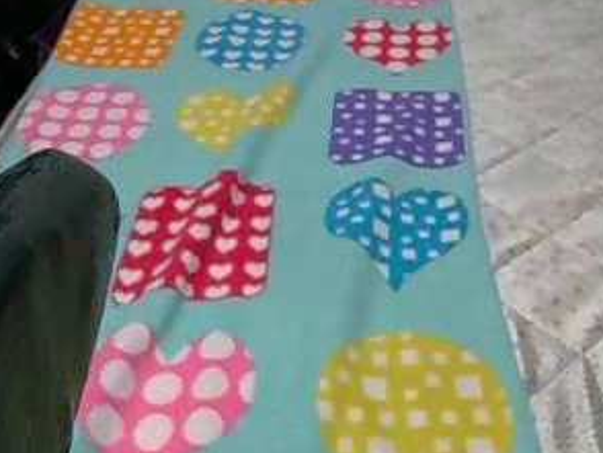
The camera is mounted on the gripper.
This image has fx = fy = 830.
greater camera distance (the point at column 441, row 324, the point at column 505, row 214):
The point at column 505, row 214.
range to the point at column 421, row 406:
569 mm.
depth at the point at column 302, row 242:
693 mm.
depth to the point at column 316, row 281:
659 mm.
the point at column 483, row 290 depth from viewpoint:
655 mm.
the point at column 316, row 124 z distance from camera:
831 mm.
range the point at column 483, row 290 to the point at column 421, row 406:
128 mm.
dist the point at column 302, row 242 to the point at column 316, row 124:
181 mm.
